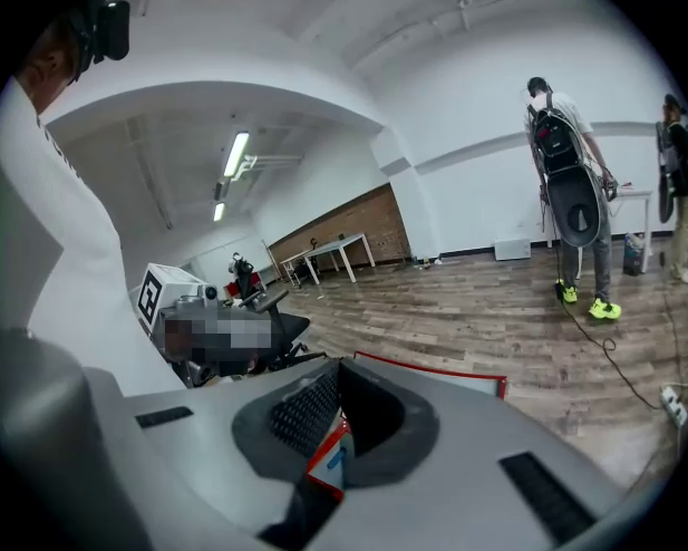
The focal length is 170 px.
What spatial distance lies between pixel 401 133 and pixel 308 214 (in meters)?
2.691

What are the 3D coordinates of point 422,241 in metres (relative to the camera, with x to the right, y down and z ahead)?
(1.230, -0.536, 2.494)

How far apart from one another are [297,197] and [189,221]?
3.989 m

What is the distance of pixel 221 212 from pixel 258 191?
1.282 metres

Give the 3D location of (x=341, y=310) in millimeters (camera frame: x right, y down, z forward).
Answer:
(-29, 460, 2173)

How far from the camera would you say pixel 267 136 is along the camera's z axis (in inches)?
98.60

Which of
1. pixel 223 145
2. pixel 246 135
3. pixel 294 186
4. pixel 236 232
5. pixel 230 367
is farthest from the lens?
pixel 236 232

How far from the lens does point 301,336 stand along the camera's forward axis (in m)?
1.905

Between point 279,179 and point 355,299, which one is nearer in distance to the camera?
point 355,299

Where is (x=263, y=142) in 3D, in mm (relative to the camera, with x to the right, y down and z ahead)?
(-1579, -2643, 2629)

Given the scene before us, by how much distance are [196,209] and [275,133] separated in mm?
3657

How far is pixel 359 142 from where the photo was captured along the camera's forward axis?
8.014 ft

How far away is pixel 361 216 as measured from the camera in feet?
10.493

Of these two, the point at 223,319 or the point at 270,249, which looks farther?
the point at 270,249

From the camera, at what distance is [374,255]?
3.429 metres

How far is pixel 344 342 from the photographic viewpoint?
153.0 centimetres

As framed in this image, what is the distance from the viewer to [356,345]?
143.6cm

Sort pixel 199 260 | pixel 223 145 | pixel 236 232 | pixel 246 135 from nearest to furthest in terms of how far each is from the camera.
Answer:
1. pixel 246 135
2. pixel 223 145
3. pixel 199 260
4. pixel 236 232

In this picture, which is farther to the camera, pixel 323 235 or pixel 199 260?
pixel 199 260

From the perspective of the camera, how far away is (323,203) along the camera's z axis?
351.4 centimetres

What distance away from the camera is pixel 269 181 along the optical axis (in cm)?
425.4

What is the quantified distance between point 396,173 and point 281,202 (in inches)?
129.98

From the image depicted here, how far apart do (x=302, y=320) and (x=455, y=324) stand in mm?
1209
